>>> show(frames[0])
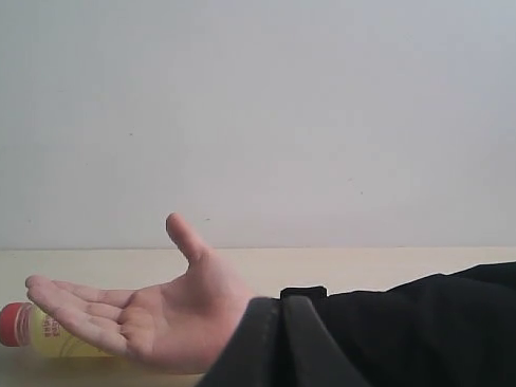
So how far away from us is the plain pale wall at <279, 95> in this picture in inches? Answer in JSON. {"answer_in": 24.9}
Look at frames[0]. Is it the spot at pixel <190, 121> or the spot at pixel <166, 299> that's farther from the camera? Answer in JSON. {"answer": "spot at pixel <190, 121>"}
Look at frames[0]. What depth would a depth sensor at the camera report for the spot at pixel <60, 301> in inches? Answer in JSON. {"answer_in": 14.0}
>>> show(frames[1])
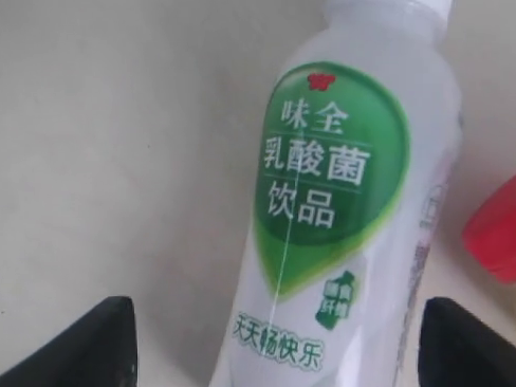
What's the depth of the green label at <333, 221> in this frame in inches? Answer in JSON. {"answer_in": 5.6}
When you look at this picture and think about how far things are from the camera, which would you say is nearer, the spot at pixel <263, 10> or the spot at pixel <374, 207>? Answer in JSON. {"answer": "spot at pixel <374, 207>"}
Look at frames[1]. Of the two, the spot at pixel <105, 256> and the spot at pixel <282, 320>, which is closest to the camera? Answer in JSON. {"answer": "spot at pixel <282, 320>"}
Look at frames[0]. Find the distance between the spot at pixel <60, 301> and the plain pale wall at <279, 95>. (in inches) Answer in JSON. {"answer_in": 14.6}
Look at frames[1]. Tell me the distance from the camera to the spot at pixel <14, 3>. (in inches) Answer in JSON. {"answer_in": 8.7}
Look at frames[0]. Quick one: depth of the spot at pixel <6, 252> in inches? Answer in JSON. {"answer_in": 28.4}
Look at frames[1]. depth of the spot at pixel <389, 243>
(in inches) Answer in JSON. {"answer_in": 5.5}
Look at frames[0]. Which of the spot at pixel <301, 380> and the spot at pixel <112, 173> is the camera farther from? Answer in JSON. {"answer": "spot at pixel <112, 173>"}
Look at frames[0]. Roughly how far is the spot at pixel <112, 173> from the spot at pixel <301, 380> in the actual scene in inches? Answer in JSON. {"answer_in": 24.7}
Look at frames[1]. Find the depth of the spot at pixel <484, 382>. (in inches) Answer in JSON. {"answer_in": 3.4}
